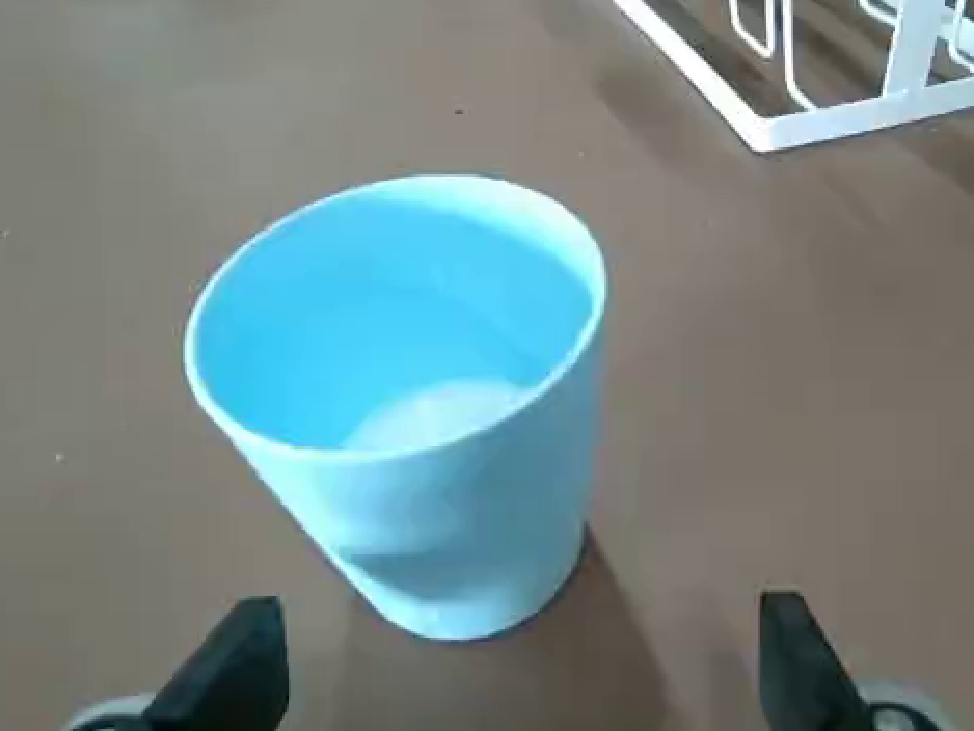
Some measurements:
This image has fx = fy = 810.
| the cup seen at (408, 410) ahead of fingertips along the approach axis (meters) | 0.05 |
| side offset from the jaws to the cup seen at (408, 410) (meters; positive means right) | -0.03 |
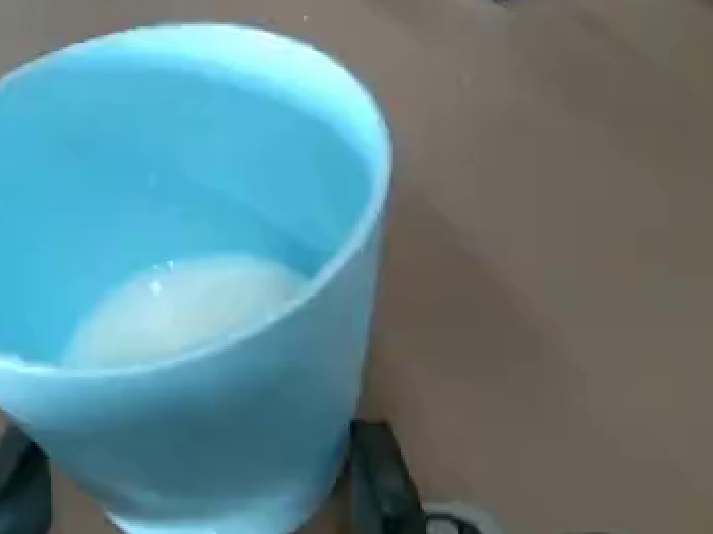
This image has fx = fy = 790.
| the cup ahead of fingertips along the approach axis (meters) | 0.02 |
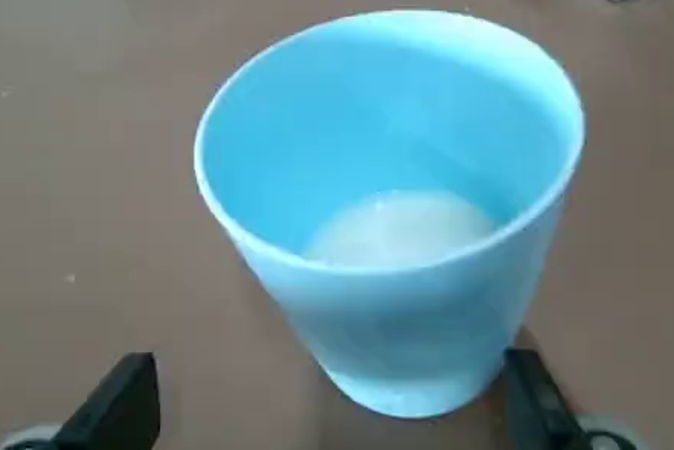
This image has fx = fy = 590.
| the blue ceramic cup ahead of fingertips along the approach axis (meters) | 0.02 |
